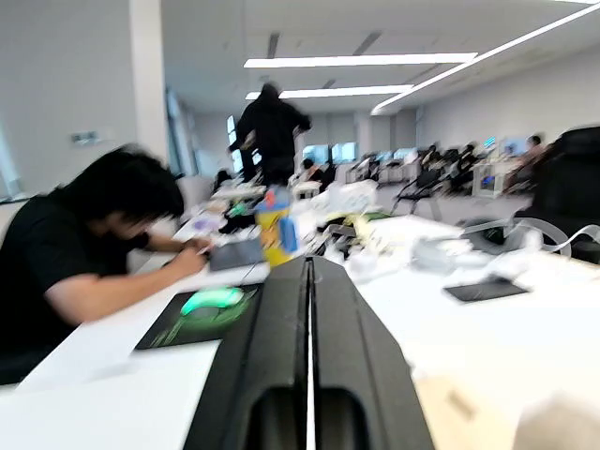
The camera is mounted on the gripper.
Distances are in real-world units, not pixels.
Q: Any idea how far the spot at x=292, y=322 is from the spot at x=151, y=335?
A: I'd say 54.4 cm.
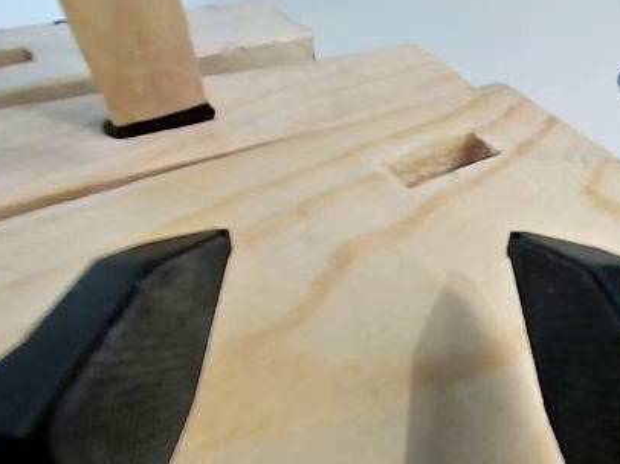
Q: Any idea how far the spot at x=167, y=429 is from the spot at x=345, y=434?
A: I'd say 3.1 cm.
